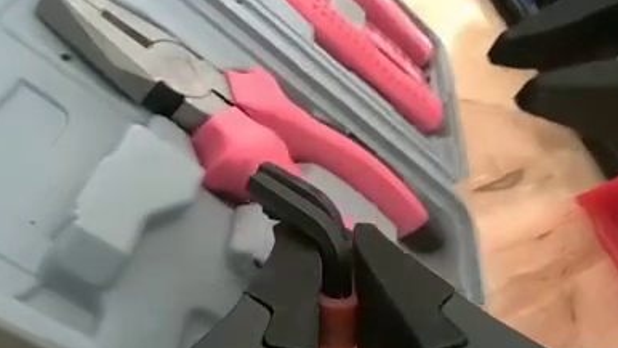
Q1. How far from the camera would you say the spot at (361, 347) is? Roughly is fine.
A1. The camera is 83 millimeters from the spot at (361, 347).

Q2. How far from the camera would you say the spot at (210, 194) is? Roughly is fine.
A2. The camera is 119 millimeters from the spot at (210, 194).

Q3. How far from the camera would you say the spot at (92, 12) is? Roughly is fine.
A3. The camera is 116 millimeters from the spot at (92, 12).

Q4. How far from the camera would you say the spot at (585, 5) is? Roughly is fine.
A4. The camera is 165 millimeters from the spot at (585, 5).

